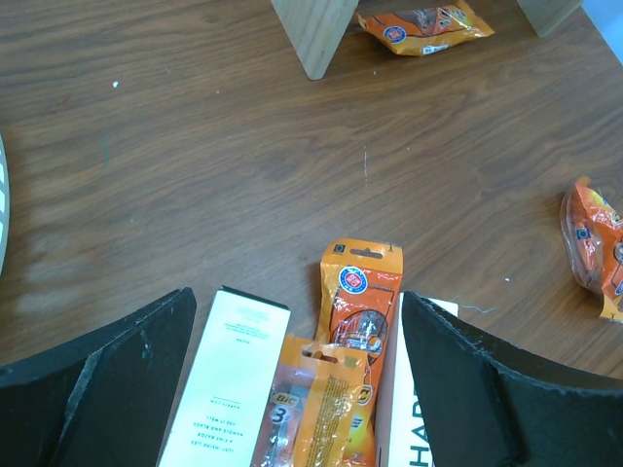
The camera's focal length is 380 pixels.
(1) If the hand keeps moving straight where it points, how far until the fingertips are level with the orange snack packet seen at 591,224? Use cm. Digits only.
Solution: 21.1
(2) Which way is the orange BIC packet seen at 421,33 from the gripper, left or right?
Solution: right
(3) how far ahead of the gripper tips is the orange BIC packet seen at 421,33 along its axis
Use cm. Digits only.
Solution: 37.8
(4) State the lateral offset of the orange snack packet seen at 591,224 with respect to the gripper tips. Use cm. Digits only. Use signs: + is right.
Solution: 32.0
